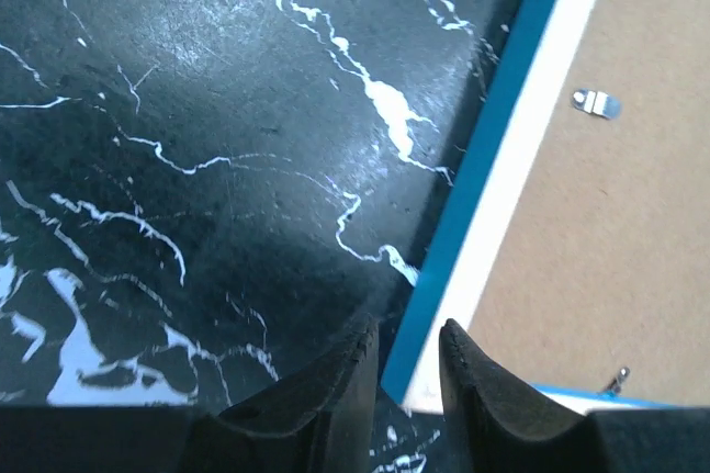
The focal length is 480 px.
Distance of the small shiny metal clip located at (592, 101) from the gripper fingertips? A rough figure will do. Answer in a sentence. -> The small shiny metal clip located at (592, 101) is 0.12 m away.
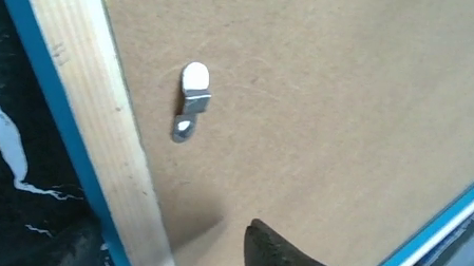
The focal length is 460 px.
Distance of the brown fibreboard backing from the gripper fingertips? A rough figure will do. Answer in a sentence. -> The brown fibreboard backing is 0.12 m away.
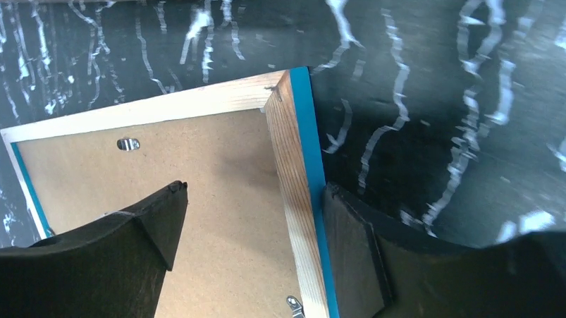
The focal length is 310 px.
Distance of the brown fibreboard backing from the gripper fingertips? A rough figure will do. Answer in a sentence. -> The brown fibreboard backing is 0.09 m away.
